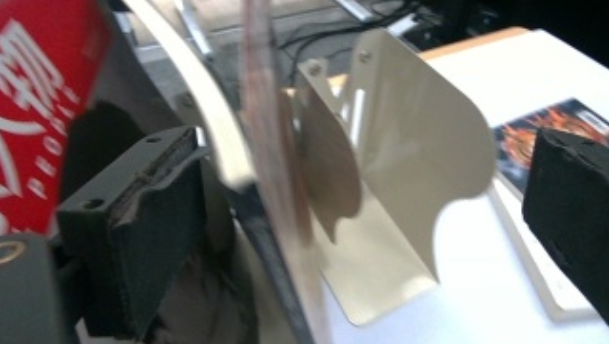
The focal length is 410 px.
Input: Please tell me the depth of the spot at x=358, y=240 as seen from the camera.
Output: 0.377 meters
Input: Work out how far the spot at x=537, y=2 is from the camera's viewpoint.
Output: 1.482 meters
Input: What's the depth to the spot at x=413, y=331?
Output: 0.323 meters
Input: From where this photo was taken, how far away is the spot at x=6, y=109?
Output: 0.134 meters
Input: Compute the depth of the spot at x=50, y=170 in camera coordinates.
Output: 0.147 meters
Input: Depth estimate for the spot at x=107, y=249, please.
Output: 0.069 meters
